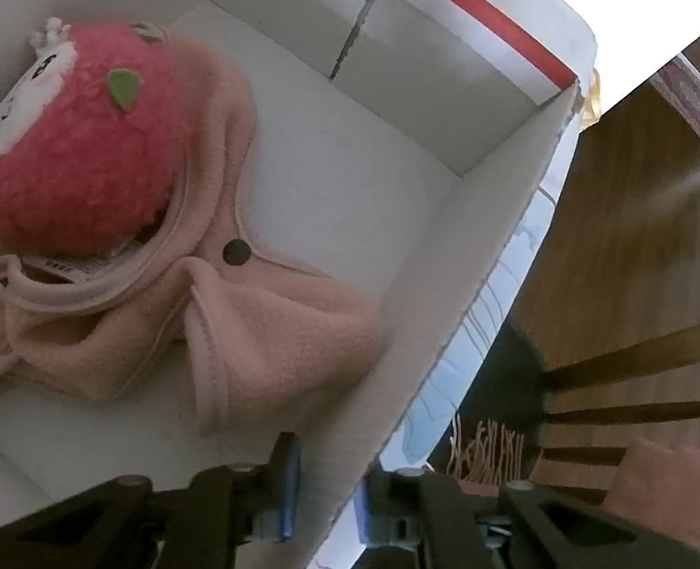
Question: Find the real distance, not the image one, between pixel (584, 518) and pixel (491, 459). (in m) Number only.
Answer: 0.547

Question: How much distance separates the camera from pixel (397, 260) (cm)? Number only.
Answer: 24.2

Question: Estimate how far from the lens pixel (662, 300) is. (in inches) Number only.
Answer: 55.7

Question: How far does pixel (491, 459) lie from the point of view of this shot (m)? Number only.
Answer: 0.574

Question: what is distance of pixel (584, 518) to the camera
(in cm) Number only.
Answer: 7.3

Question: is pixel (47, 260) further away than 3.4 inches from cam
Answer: yes

